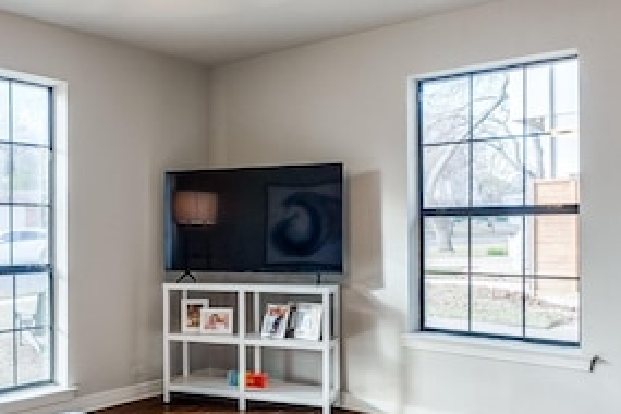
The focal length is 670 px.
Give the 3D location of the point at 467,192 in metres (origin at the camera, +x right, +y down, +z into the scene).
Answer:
(0.91, -0.08, 4.34)

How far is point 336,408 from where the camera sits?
454 centimetres

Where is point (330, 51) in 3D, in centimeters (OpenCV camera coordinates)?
(10, -105, 471)

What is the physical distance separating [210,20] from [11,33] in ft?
3.97

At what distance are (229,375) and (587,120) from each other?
2679mm

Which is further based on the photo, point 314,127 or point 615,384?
point 314,127

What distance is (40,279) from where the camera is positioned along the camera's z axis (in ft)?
13.3

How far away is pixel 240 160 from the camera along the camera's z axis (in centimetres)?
508

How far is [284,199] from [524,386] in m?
1.80

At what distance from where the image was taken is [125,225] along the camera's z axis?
4.50 meters

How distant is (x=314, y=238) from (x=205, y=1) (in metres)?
1.65

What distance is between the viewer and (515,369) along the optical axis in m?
4.02

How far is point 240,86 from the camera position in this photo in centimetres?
511

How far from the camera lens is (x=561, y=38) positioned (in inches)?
156

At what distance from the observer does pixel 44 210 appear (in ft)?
13.5

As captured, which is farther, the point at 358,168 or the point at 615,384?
the point at 358,168

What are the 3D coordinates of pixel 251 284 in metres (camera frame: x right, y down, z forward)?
(-0.45, 0.57, 4.85)

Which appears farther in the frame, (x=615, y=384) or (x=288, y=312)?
(x=288, y=312)

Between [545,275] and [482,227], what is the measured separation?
1.44ft

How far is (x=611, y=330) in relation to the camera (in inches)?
149

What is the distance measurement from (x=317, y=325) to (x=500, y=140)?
1575 mm
